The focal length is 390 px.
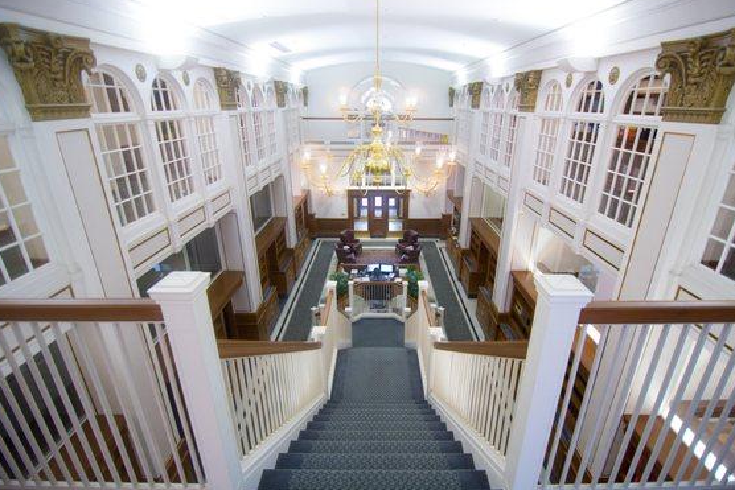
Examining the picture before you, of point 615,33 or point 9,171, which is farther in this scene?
point 615,33

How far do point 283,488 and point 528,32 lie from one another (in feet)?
22.0

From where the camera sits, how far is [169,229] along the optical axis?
5.22 m

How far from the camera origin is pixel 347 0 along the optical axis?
5.36m

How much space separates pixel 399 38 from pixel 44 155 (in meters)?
7.48

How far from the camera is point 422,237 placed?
48.6ft

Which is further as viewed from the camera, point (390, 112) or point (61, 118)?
point (390, 112)

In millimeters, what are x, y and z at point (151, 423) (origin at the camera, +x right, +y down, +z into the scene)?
(-2395, 1985, 4375)

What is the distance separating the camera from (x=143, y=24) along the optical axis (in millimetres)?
4452

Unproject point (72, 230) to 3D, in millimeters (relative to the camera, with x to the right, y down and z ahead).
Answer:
(-2575, -125, 3482)

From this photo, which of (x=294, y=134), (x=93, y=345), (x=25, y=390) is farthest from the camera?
(x=294, y=134)

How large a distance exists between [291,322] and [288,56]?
258 inches

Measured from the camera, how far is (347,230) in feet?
44.9

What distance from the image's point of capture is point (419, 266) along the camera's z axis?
1234cm

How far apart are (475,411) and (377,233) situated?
11.8 meters

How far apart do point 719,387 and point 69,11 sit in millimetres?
5240

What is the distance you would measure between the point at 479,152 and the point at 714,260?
23.9ft

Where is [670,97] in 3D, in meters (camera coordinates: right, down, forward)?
(2.79, -1.36, 3.50)

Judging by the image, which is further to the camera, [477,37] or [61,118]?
[477,37]

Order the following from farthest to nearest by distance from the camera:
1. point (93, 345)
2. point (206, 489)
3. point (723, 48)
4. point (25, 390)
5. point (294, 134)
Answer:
1. point (294, 134)
2. point (93, 345)
3. point (723, 48)
4. point (206, 489)
5. point (25, 390)

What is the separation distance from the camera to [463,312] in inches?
392

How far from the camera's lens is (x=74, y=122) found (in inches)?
136

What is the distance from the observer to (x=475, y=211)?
11.0m
